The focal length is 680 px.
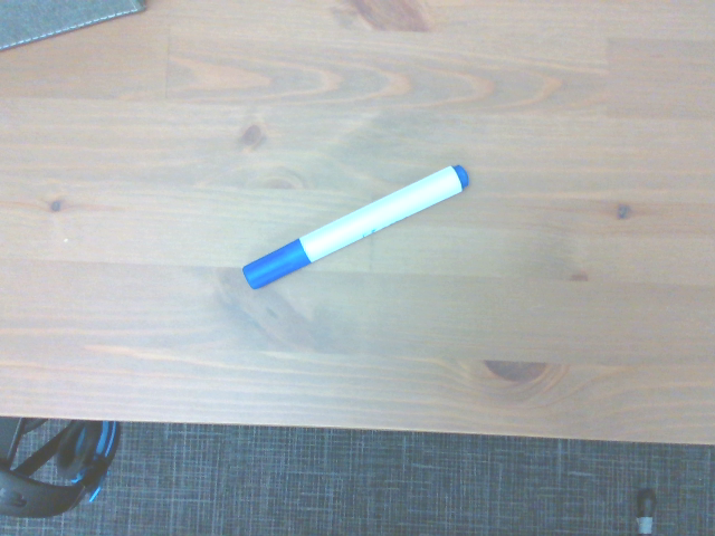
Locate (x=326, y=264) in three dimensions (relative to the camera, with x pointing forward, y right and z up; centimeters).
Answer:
(37.3, -1.8, -0.1)

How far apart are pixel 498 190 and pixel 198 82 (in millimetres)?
177

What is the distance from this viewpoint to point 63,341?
372 mm

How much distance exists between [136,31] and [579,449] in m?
0.943

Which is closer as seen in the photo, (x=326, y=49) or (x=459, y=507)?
(x=326, y=49)

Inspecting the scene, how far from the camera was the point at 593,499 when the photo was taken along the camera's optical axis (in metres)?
1.073

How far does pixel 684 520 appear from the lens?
1074 mm

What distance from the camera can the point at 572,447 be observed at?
3.534ft

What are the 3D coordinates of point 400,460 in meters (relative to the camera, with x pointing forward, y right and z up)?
(1.063, 0.065, -0.311)

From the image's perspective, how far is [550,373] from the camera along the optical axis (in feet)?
1.213

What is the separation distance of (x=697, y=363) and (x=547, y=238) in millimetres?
104

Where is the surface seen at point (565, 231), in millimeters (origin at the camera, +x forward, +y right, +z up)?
(373, 113, 17)

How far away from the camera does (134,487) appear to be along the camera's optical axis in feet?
3.448

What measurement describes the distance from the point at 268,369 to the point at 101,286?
0.335 feet

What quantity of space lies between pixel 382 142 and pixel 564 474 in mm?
863

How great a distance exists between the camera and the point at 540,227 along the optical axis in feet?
1.224

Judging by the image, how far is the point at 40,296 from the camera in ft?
1.223

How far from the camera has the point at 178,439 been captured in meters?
1.056

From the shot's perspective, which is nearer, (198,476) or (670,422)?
(670,422)

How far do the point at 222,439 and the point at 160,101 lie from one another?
77.8cm

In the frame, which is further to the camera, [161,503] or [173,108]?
[161,503]
